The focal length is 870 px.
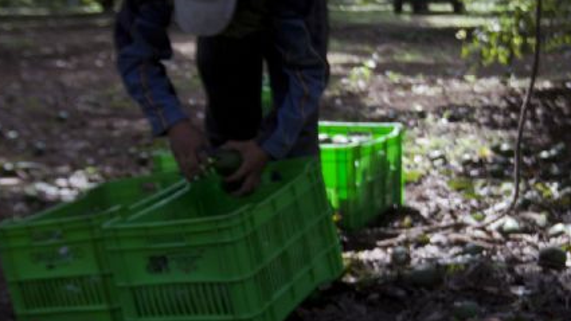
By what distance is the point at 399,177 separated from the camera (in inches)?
164

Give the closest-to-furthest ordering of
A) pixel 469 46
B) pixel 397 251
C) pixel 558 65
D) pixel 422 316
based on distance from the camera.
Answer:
pixel 422 316 → pixel 397 251 → pixel 469 46 → pixel 558 65

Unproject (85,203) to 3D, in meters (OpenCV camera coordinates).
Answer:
(-0.70, 0.15, 3.03)

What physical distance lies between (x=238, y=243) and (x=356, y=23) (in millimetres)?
15285

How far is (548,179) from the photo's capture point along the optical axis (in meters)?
4.61

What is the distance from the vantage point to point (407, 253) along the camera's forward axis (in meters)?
3.31

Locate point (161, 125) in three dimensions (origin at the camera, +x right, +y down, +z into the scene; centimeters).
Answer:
(-40, -11, 282)

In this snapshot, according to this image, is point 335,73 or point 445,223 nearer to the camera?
point 445,223

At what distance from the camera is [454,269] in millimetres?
3119

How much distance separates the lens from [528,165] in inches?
194

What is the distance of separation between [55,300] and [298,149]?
1017mm

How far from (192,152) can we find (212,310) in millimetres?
524

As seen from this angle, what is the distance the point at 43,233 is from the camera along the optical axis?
2657mm

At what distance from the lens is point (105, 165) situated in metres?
5.23

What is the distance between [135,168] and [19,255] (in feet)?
8.20

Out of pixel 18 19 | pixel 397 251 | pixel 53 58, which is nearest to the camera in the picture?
pixel 397 251

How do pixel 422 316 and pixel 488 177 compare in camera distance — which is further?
pixel 488 177

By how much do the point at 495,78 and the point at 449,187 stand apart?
4.29 m

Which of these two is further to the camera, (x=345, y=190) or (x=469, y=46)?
(x=469, y=46)

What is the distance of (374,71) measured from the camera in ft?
31.9

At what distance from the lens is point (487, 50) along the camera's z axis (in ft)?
17.8

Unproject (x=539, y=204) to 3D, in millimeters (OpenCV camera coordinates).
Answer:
(1172, 204, 4067)

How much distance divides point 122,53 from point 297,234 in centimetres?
83
